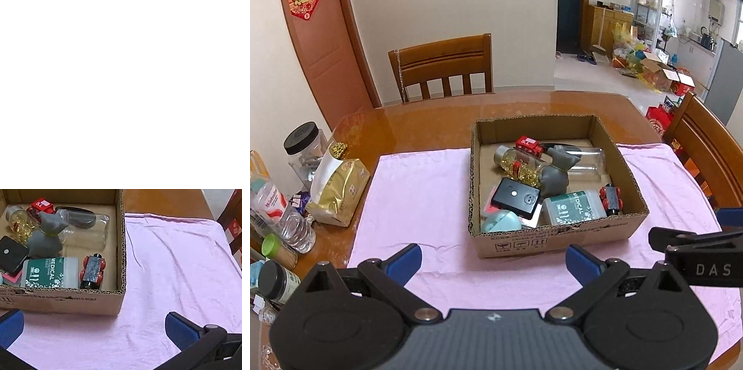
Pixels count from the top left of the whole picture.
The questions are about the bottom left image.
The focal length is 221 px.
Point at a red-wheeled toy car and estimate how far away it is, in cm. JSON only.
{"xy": [92, 271], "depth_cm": 30.0}
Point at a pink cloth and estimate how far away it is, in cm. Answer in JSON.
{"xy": [173, 265], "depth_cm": 37.8}
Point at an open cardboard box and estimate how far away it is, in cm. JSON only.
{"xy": [44, 301], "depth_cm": 28.4}
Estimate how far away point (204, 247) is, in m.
0.403
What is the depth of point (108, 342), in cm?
30.1
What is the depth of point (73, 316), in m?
0.322
